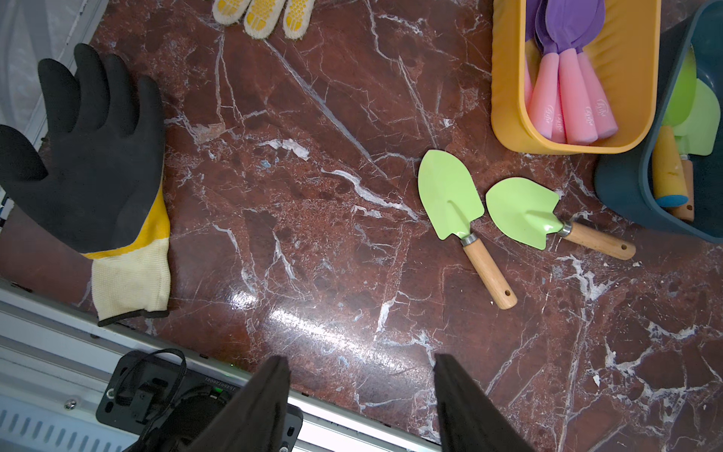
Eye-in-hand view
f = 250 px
<question>side-to-side offset of the matt plastic yellow tub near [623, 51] from fingertips
1. 31.0 centimeters to the left
2. 31.0 centimeters to the right</question>
<answer>2</answer>
<question>side-to-side offset of the purple shovel near [568, 14] from fingertips
1. 24.4 centimeters to the right
2. 24.4 centimeters to the left</question>
<answer>1</answer>
<question>side-to-side offset of the yellow dotted glove near [227, 17] from fingertips
1. 13.9 centimeters to the left
2. 13.9 centimeters to the right</question>
<answer>1</answer>
<question>Along the gripper's pointing direction, how far is the fingertip plane from the matt plastic yellow tub?
1. 28.8 centimeters
2. 9.3 centimeters
3. 50.7 centimeters
4. 16.4 centimeters</question>
<answer>1</answer>
<question>What's the along-axis gap between the gripper tips and the yellow dotted glove near [227, 17]?
1. 6.0 centimeters
2. 26.7 centimeters
3. 12.7 centimeters
4. 56.3 centimeters</question>
<answer>2</answer>
<question>In the direction the gripper is pointing, how far off is the purple shovel near [568, 14]?
1. 30.4 centimeters
2. 15.5 centimeters
3. 59.7 centimeters
4. 117.2 centimeters</question>
<answer>1</answer>
